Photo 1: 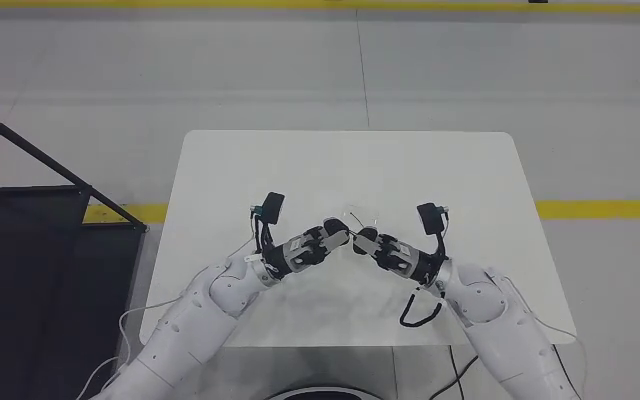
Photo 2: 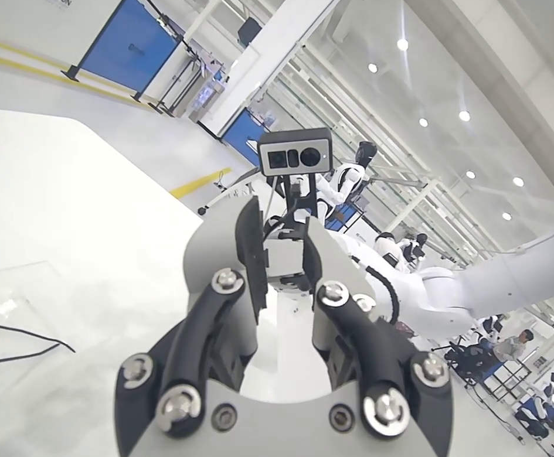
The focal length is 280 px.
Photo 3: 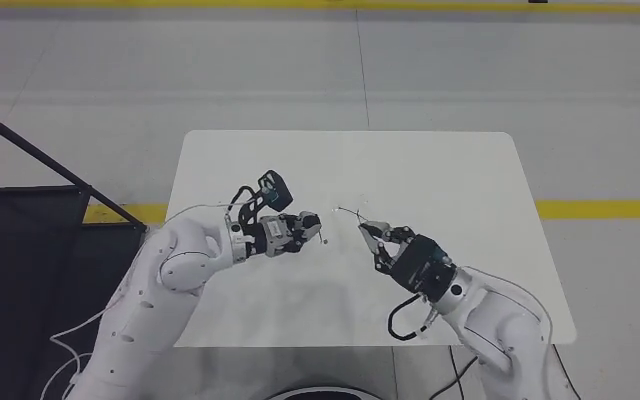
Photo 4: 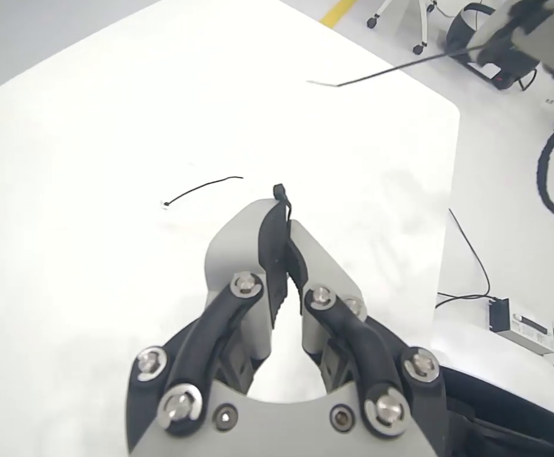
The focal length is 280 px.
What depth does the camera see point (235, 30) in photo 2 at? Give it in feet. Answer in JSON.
{"value_ft": 15.7}

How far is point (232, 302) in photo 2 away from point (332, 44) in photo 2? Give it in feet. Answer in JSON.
{"value_ft": 19.7}

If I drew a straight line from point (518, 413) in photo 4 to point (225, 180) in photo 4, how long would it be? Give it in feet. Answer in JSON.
{"value_ft": 2.7}

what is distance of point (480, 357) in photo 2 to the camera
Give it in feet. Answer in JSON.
{"value_ft": 16.8}

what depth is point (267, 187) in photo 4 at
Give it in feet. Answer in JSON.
{"value_ft": 1.2}

